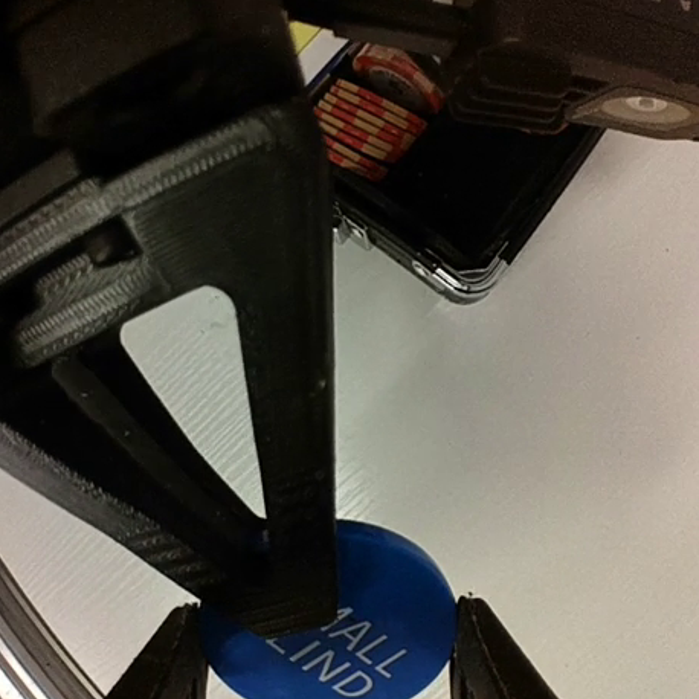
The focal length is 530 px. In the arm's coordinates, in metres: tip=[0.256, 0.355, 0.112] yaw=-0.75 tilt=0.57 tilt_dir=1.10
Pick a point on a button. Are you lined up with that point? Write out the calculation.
Button: at (371, 640)
Going straight down, the gripper lands at: (324, 633)
Error right in the image: about 0.009 m
Error up in the image: about 0.000 m
Image right, in the arm's axes = (cos(yaw), sin(yaw)) = (cos(-0.75), sin(-0.75)) = (0.732, -0.682)
Image up, in the arm's axes = (-sin(yaw), cos(yaw)) = (0.682, 0.732)
Move = error right * image right + error up * image up = 0.009 * (0.732, -0.682) + 0.000 * (0.682, 0.732) = (0.007, -0.006) m
Target = tip + move = (0.256, 0.355) + (0.007, -0.006) = (0.263, 0.349) m
Length of the move = sqrt(0.007^2 + (-0.006)^2) = 0.009 m
Lined up (within 0.02 m)? 0.009 < 0.02, so yes
